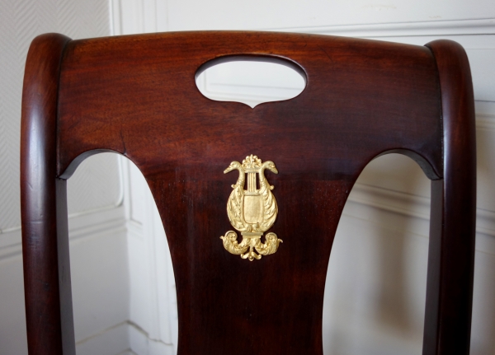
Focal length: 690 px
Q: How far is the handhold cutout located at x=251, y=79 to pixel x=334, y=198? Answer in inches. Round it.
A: 11 inches
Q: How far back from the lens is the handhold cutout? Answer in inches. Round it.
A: 27 inches
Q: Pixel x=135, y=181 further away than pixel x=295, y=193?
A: Yes
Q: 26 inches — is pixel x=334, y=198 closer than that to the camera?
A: Yes
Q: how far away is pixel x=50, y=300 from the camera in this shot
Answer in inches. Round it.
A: 17 inches
